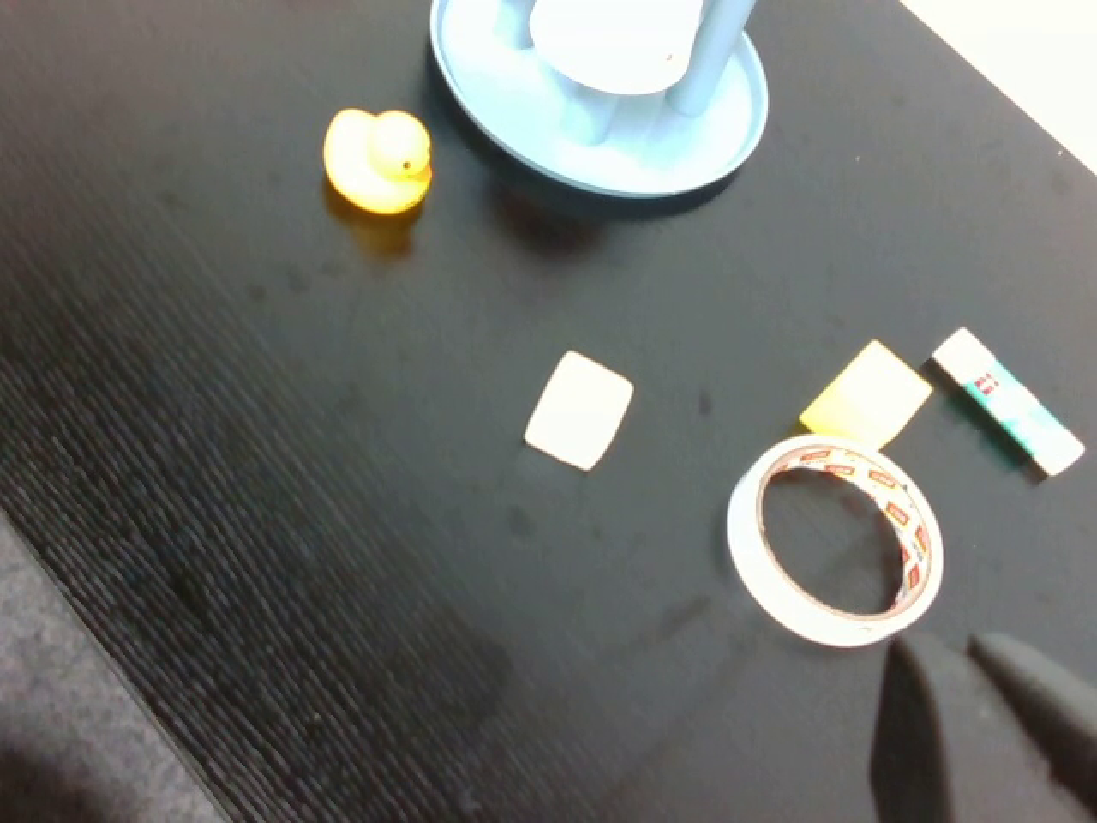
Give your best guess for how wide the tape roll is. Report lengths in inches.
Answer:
3.8
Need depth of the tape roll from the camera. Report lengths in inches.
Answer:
19.6
